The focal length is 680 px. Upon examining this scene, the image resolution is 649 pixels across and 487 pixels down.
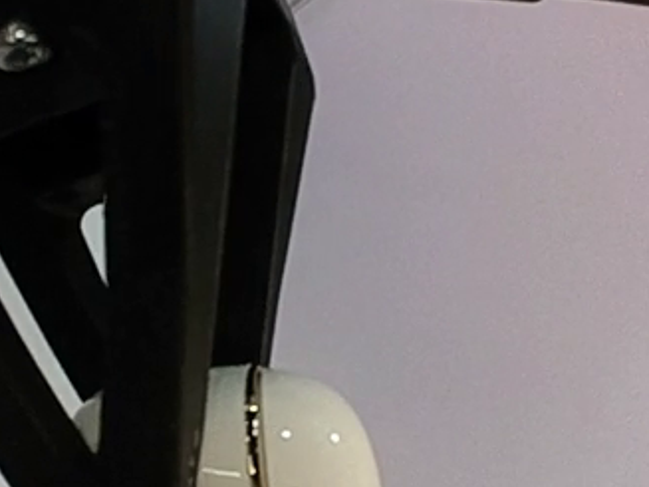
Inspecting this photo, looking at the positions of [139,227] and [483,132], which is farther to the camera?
[483,132]

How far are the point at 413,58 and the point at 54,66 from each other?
57.3cm

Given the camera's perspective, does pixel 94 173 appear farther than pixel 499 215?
No

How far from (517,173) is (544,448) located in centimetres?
21.9

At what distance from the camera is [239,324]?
0.333ft

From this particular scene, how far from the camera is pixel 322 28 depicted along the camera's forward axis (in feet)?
2.21

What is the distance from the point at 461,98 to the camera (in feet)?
1.91

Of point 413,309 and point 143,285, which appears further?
point 413,309

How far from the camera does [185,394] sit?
0.07m

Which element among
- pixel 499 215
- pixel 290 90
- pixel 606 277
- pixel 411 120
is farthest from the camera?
pixel 411 120

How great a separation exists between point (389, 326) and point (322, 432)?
0.51 metres

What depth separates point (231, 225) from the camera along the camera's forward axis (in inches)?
4.09

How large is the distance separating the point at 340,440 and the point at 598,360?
462 millimetres

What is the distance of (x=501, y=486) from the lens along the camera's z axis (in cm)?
51.1

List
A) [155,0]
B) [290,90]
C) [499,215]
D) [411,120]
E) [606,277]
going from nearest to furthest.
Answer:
[155,0] < [290,90] < [606,277] < [499,215] < [411,120]

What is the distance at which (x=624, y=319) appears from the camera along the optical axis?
1.582 ft

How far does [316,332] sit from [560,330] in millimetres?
226

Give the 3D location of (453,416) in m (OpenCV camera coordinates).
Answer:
(0.108, 0.142, 0.543)

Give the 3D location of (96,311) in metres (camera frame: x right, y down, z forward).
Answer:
(-0.038, 0.012, 0.109)

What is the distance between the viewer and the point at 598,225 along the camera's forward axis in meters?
0.50

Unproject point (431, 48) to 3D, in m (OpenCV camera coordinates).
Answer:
(0.101, -0.176, 0.601)

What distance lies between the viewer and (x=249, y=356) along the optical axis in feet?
0.33

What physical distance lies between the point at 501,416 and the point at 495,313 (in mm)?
83
